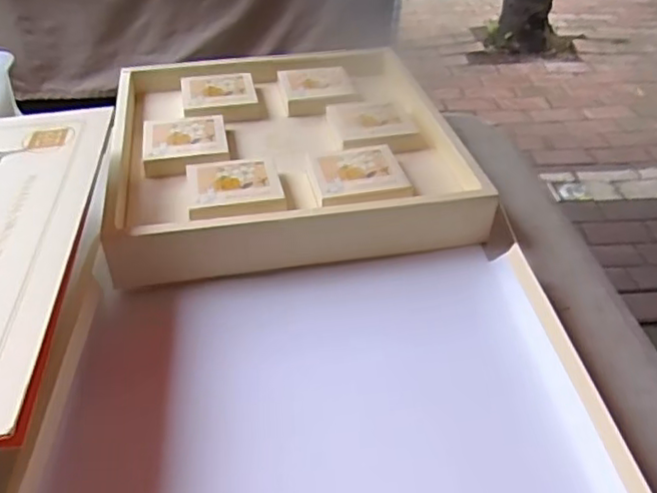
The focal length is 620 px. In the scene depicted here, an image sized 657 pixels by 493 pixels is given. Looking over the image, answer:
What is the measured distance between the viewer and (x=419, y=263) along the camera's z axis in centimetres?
59.9

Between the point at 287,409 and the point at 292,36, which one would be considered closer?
the point at 287,409

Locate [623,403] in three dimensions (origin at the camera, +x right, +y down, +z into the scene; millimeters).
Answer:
(215, 114, 449)

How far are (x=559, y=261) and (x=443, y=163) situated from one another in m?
0.154

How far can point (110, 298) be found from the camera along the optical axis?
53.5 cm

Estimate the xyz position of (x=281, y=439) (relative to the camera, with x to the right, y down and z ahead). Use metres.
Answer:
(-0.035, 0.145, 0.463)

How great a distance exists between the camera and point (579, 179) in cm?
216.0

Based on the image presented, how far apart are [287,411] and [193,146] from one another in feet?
0.983

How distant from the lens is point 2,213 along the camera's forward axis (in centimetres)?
46.0

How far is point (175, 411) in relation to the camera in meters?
0.450

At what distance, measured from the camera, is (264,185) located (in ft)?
1.859

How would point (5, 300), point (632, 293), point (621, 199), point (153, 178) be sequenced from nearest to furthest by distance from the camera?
1. point (5, 300)
2. point (153, 178)
3. point (632, 293)
4. point (621, 199)

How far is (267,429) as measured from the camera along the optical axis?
1.526 ft

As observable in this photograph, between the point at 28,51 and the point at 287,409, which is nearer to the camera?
the point at 287,409

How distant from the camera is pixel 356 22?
7.733 ft

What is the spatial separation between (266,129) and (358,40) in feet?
5.815

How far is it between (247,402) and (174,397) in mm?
56

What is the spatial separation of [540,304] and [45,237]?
36.2 cm

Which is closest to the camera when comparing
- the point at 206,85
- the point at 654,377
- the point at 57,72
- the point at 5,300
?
the point at 5,300

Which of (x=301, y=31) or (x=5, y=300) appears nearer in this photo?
(x=5, y=300)

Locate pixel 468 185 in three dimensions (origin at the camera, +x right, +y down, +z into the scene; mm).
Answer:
(137, -59, 601)

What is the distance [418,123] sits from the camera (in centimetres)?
68.5

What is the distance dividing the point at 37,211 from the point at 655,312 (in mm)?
1458
